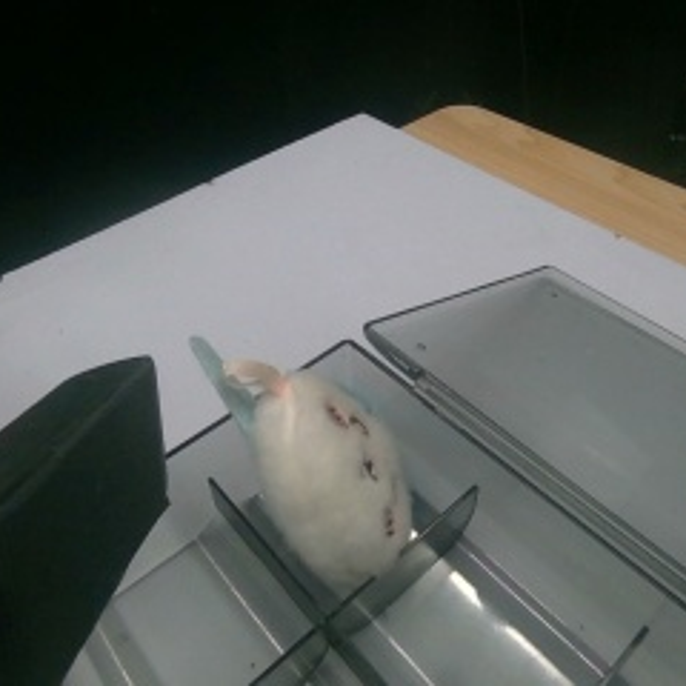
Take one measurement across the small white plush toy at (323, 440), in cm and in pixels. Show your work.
Actual span ≈ 3.9 cm
Endpoints: (258, 470), (375, 417)
Apparent span = sqrt((375 - 258)^2 + (470 - 417)^2) = 128 px
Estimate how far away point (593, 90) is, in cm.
136.1
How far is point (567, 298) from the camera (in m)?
0.290
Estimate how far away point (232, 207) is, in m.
0.362
